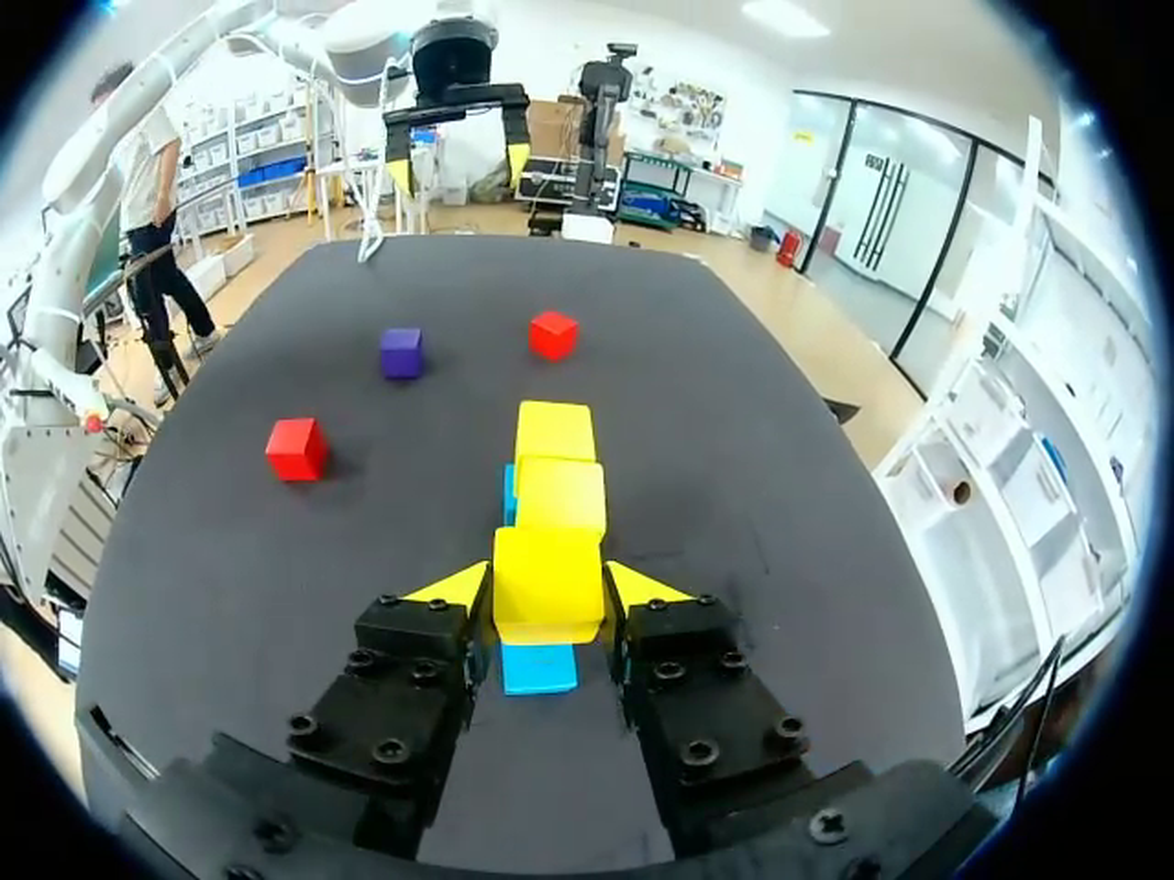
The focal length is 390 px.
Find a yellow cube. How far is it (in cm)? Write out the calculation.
Pixel: (560, 494)
Edges: (518, 492), (604, 502)
Span in pixels = √((604 − 518)² + (502 − 492)²) = 87 px
Actual span ≈ 3.0 cm
Depth = focal length × actual span / span in pixels = 390 × 3.0 / 87 = 13.4 cm
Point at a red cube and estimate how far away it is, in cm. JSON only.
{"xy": [296, 450], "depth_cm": 19.6}
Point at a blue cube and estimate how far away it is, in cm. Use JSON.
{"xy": [536, 670], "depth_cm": 13.8}
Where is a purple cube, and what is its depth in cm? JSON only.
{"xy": [400, 347], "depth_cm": 27.8}
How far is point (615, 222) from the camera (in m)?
3.455
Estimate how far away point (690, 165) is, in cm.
332.5
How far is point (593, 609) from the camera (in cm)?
9.4
